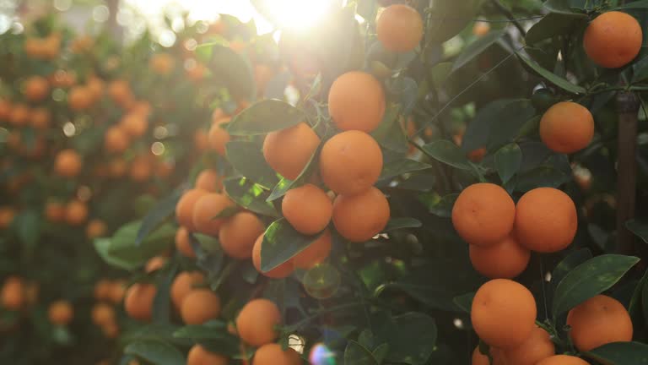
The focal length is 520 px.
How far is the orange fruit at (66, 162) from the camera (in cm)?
182.0
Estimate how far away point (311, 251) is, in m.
0.557
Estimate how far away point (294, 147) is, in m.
0.499
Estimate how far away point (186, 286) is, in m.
0.818
